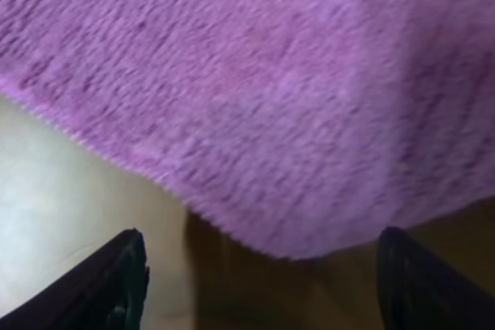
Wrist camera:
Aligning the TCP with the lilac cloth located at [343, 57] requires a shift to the right.
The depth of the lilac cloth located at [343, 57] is 4.9 in.
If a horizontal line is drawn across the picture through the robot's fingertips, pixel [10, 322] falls below it.
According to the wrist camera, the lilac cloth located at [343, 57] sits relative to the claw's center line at 1.4 in up.
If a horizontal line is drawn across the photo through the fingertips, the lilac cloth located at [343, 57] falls above it.
